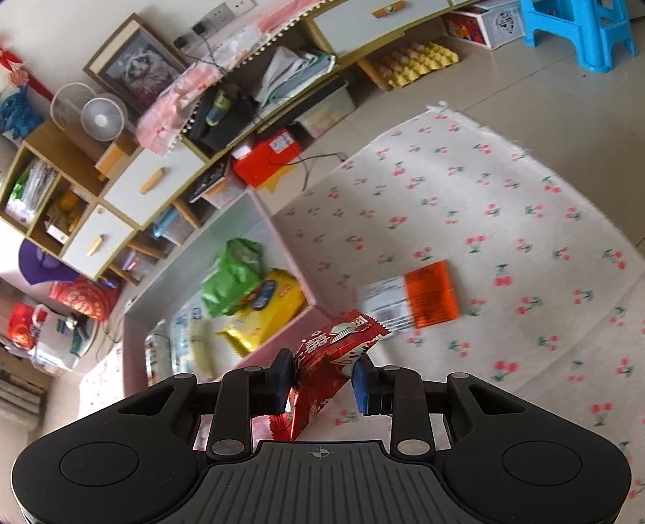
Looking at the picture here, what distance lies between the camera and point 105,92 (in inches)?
33.37

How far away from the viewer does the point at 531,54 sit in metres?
0.746

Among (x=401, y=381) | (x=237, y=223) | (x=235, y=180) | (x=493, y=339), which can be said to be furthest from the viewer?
(x=235, y=180)

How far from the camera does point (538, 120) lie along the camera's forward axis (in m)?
0.626

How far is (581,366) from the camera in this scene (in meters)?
0.137

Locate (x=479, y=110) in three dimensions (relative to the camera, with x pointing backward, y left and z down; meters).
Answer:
(-0.745, -0.441, -0.435)

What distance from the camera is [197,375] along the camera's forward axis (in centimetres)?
27.6

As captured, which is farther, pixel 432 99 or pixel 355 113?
pixel 355 113

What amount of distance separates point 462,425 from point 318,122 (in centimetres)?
108.9

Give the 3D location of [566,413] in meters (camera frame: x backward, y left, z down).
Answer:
(-0.130, -0.145, 0.087)

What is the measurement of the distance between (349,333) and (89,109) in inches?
47.11

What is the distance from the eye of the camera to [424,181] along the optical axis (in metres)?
0.280

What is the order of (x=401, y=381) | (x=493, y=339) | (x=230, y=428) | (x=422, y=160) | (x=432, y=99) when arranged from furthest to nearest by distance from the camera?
(x=432, y=99)
(x=422, y=160)
(x=493, y=339)
(x=401, y=381)
(x=230, y=428)

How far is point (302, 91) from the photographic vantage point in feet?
2.873

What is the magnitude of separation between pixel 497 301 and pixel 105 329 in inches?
65.24

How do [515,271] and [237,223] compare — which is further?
[237,223]

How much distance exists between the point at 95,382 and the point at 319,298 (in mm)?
478

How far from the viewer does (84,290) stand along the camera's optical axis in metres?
1.216

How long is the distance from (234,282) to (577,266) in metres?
0.265

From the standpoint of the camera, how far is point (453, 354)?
19.2 centimetres

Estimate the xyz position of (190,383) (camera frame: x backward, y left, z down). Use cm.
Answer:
(-8.2, 3.9, 3.5)

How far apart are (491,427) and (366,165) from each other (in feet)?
1.035
